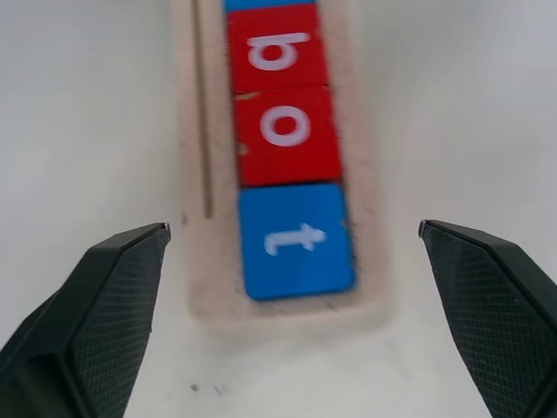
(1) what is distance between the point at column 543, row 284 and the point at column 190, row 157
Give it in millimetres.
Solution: 98 mm
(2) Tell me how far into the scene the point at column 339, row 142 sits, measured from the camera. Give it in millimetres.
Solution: 121 mm
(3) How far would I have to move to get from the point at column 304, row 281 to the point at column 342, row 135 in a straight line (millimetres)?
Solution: 51 mm
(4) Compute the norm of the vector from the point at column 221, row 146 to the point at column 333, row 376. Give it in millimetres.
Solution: 87 mm
